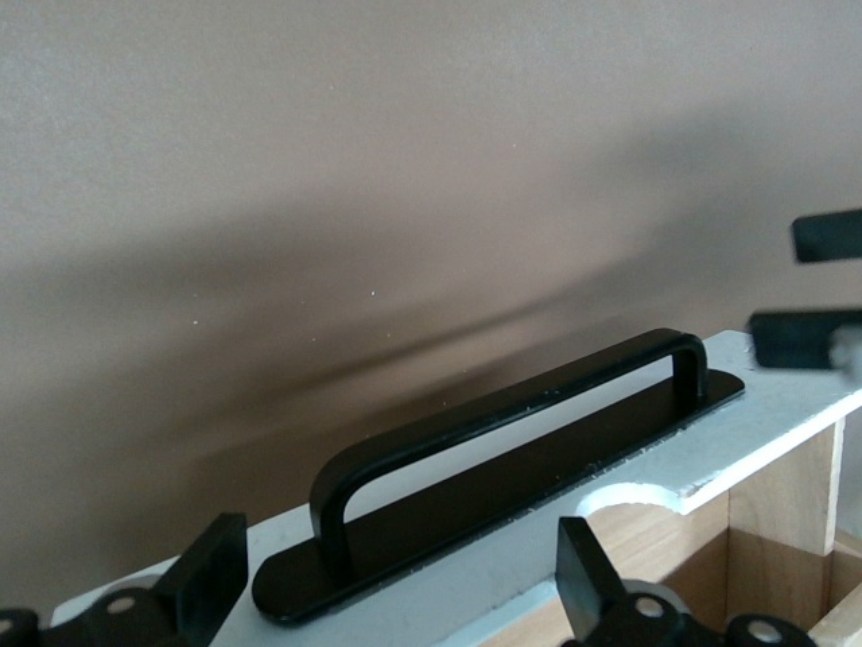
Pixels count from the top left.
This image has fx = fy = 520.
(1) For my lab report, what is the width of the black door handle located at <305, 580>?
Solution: 1.6 inches
